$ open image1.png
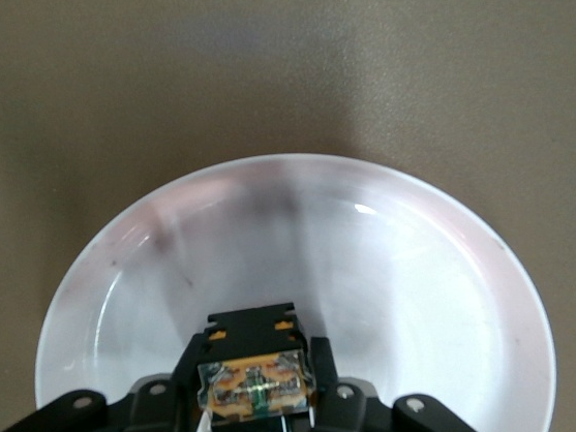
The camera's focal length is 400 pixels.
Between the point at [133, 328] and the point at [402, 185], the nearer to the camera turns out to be the point at [402, 185].
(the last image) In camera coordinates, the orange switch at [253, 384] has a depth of 12 centimeters.
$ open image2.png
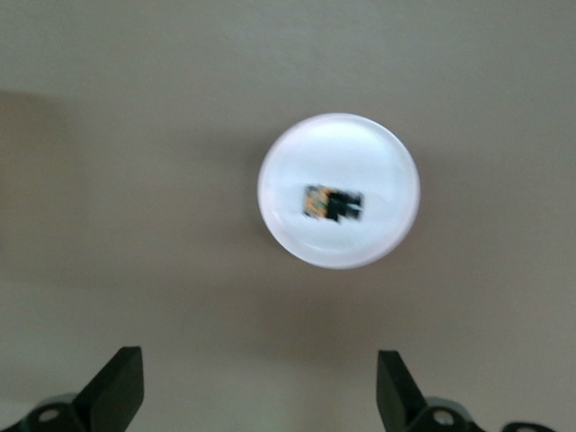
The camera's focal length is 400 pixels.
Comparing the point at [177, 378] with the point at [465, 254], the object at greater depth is the point at [177, 378].
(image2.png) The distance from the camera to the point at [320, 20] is 43 centimeters.
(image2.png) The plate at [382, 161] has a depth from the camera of 46 centimeters.
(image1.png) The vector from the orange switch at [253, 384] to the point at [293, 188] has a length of 6 centimeters.
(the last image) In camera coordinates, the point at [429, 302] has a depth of 52 centimeters.
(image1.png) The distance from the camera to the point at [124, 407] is 12 centimeters.
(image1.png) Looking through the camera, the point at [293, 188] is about 13 centimeters away.
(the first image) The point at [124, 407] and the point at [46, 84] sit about 11 centimeters from each other.
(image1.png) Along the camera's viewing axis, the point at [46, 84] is 13 centimeters out.
